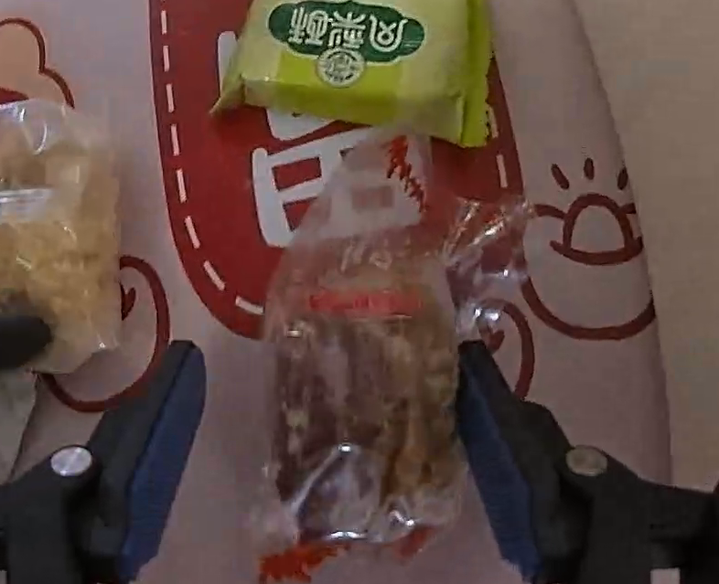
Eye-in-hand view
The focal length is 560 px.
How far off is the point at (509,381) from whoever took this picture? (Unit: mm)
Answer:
131 mm
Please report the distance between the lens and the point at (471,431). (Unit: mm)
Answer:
104 mm
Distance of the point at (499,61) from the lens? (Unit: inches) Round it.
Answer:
5 in
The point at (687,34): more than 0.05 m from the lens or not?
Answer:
yes
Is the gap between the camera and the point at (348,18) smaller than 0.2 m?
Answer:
yes
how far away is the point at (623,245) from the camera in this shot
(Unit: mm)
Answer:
132 mm
